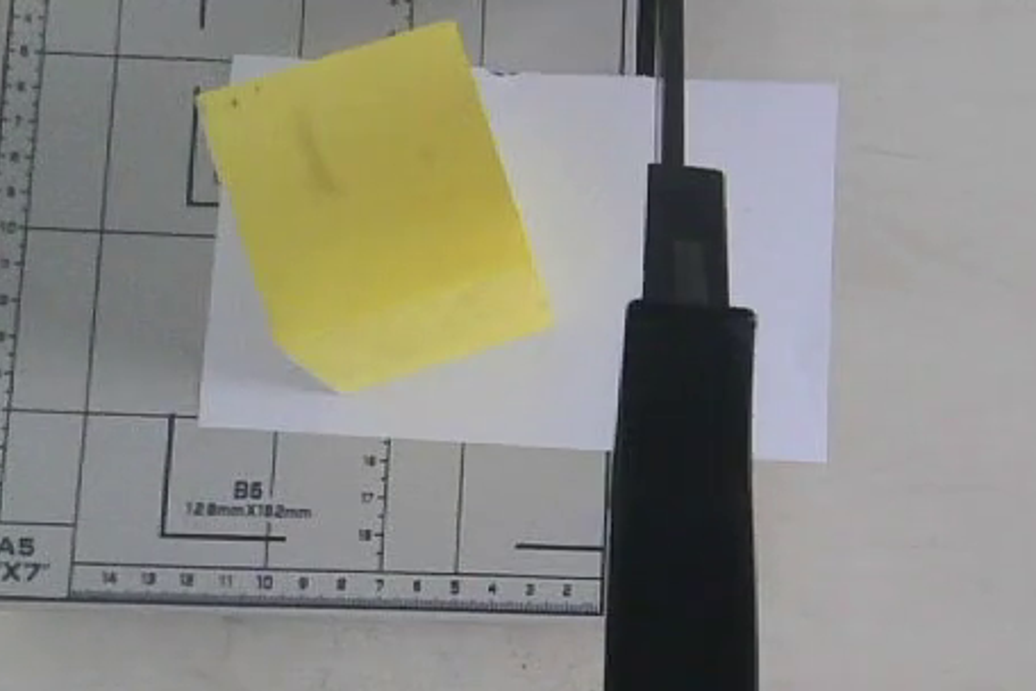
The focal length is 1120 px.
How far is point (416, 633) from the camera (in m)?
0.330
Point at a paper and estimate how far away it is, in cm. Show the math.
Position in the image: (355, 157)
Endpoints: (324, 60), (425, 367)
Size in the image = √((425 - 324)² + (367 - 60)²) = 323 px
Actual size ≈ 7.6 cm
Depth = focal length · actual size / size in the image = 1120 · 7.6 / 323 = 26.4 cm
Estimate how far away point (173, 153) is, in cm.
30.4
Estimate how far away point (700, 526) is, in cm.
12.0
